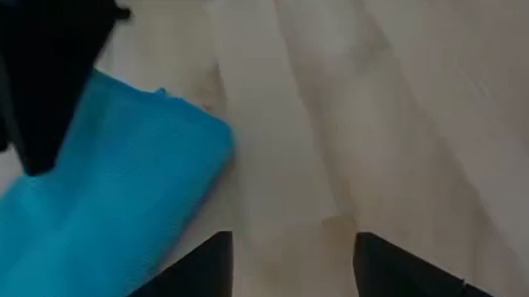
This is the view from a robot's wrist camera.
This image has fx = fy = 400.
> Is the blue towel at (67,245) on the left or right of the gripper as seen in the photo?
left
> What is the remaining forward travel for the fingers to reach the blue towel? I need it in mm.
approximately 65 mm
